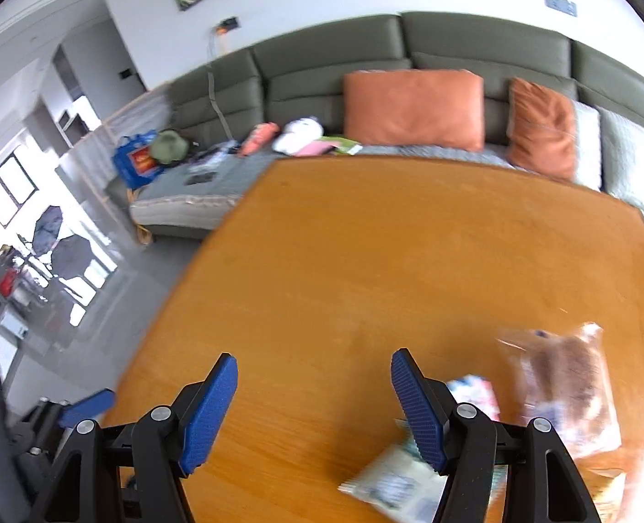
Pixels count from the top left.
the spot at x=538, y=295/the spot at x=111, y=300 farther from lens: the spot at x=111, y=300
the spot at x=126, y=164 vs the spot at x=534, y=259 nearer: the spot at x=534, y=259
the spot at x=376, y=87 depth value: 37.3 in
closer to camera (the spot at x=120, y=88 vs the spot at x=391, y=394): the spot at x=391, y=394
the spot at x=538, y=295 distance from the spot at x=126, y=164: 79.0 in
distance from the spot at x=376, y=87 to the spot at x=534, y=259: 38.2 in
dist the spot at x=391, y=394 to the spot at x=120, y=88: 156.5 in
